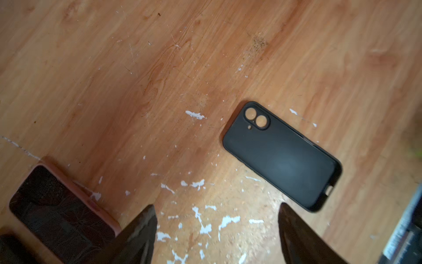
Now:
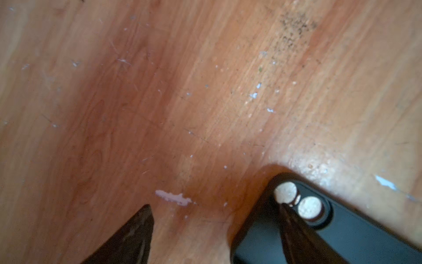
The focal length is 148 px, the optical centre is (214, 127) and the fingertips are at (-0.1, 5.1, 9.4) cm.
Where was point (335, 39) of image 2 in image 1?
[274, 50]
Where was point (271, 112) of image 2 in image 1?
[246, 77]
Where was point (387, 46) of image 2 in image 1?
[295, 56]
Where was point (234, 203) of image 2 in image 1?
[226, 118]
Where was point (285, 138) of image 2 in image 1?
[252, 89]
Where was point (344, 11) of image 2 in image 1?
[279, 40]
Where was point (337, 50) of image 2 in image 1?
[275, 54]
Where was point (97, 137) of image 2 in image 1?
[156, 81]
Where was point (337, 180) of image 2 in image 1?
[273, 109]
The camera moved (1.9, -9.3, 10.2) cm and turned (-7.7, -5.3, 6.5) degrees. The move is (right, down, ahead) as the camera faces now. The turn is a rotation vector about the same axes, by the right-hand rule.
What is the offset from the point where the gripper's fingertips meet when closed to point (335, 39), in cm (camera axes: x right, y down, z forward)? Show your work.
Same point in image 1: (274, 50)
Lens distortion: small
With the camera's turn undone = (274, 50) rotated by (7.7, 5.3, -6.5) degrees = (285, 10)
Shift in x = 285 - 335 = -50 px
Pixels from centre = 285 - 214 = 71 px
Depth = (focal length * move right - pixels from centre * move ahead) / shift = (148 * 1.9 - 71 * 10.2) / (-50) = (281.2 - 724.2) / (-50) = -443 / (-50) = 8.9 cm
Right of the camera ~ 7.2 cm
Down from the camera ~ -4.9 cm
From the fingertips = (right, down, depth) - fingertips = (7.2, -4.9, 8.9) - (-0.1, 5.1, 9.4) = (7.3, -10.0, -0.5) cm
Would the fingertips close on that exact spot? no
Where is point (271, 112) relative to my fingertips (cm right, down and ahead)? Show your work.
Same point in image 1: (246, 77)
Lens distortion: small, but non-square pixels can throw off triangulation
Depth ~ 10.0 cm
Right of the camera = (x - centre x) * depth / focal length = (271 - 214) * 10.0 / 148 = 3.9 cm
Down from the camera = (y - centre y) * depth / focal length = (112 - 127) * 10.0 / 148 = -1.0 cm
From the fingertips = (right, down, depth) - fingertips = (3.9, -1.0, 10.0) - (-0.1, 5.1, 9.4) = (4.0, -6.1, 0.6) cm
Would the fingertips close on that exact spot? no
